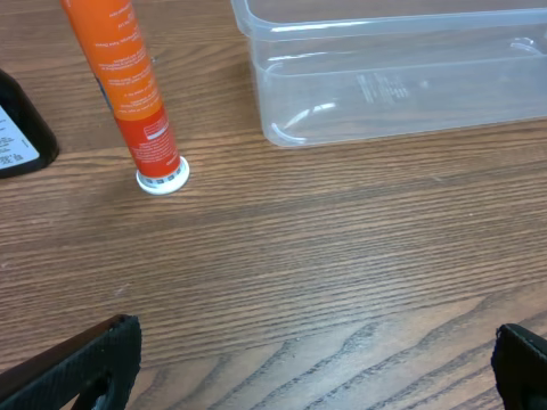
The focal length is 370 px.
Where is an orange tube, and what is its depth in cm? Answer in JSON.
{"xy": [103, 18], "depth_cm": 15.5}
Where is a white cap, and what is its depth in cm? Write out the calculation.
Pixel: (163, 186)
Opposite edges: (140, 186), (190, 170)
Apparent size = √((190 - 140)² + (186 - 170)²) = 52 px
Real size ≈ 3.3 cm
Depth = focal length × real size / apparent size = 370 × 3.3 / 52 = 23.5 cm
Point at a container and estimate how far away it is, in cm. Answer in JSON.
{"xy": [374, 67], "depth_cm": 22.4}
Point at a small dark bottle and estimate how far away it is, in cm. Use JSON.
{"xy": [3, 144], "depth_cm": 22.7}
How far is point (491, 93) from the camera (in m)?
0.271
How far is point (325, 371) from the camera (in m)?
0.186
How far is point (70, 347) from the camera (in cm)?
7.3
